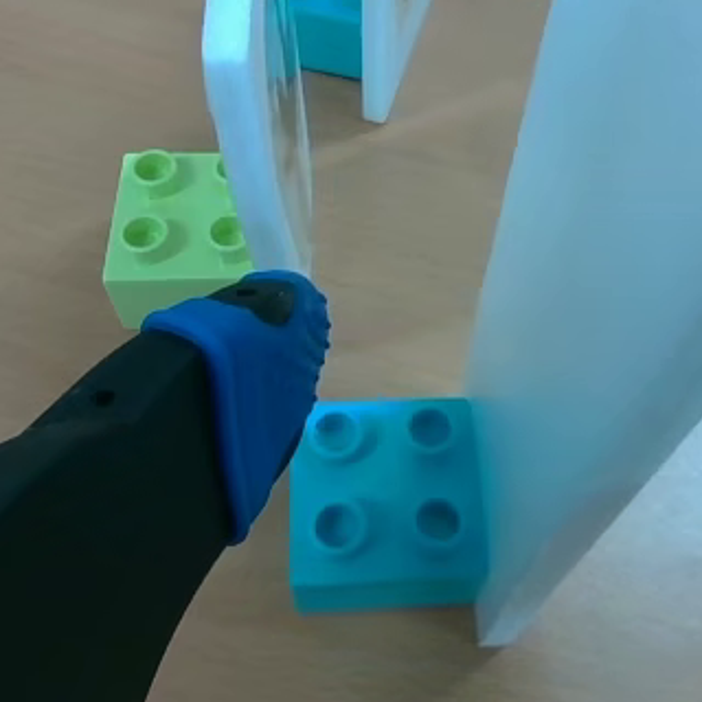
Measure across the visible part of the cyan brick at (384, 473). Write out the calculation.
True size ≈ 3.5 cm
Endpoints: (381, 401), (391, 609)
Size in the image = √((391 - 381)² + (609 - 401)²) = 208 px
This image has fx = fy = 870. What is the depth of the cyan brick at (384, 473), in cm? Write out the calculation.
Depth = focal length · true size / size in the image = 870 · 3.5 / 208 = 14.6 cm
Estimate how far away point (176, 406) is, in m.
0.096
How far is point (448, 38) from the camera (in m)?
0.226
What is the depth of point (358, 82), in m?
0.214
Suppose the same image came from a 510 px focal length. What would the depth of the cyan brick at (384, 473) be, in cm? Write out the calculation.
Depth = focal length · true size / size in the image = 510 · 3.5 / 208 = 8.6 cm
